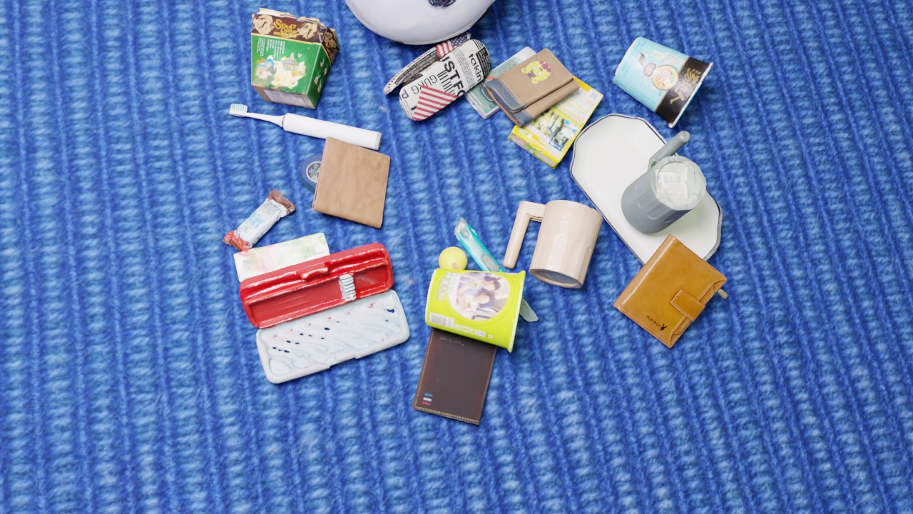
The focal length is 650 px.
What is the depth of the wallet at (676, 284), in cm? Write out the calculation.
Endpoints: (698, 256), (641, 327)
Actual span ≈ 13.1 cm
Span in pixels = √((698 − 641)² + (327 − 256)²) = 91 px
Depth = focal length × actual span / span in pixels = 650 × 13.1 / 91 = 93.6 cm
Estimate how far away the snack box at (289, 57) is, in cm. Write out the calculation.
Endpoints: (288, 12), (289, 105)
Actual span ≈ 13.2 cm
Span in pixels = √((289 − 288)² + (105 − 12)²) = 93 px
Depth = focal length × actual span / span in pixels = 650 × 13.2 / 93 = 92.3 cm
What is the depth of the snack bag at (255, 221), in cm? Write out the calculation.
Endpoints: (235, 247), (286, 198)
Actual span ≈ 9.9 cm
Span in pixels = √((286 − 235)² + (247 − 198)²) = 71 px
Depth = focal length × actual span / span in pixels = 650 × 9.9 / 71 = 90.6 cm
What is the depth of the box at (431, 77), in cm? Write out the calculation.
Endpoints: (400, 104), (486, 47)
Actual span ≈ 15.5 cm
Span in pixels = √((486 − 400)² + (104 − 47)²) = 103 px
Depth = focal length × actual span / span in pixels = 650 × 15.5 / 103 = 97.8 cm
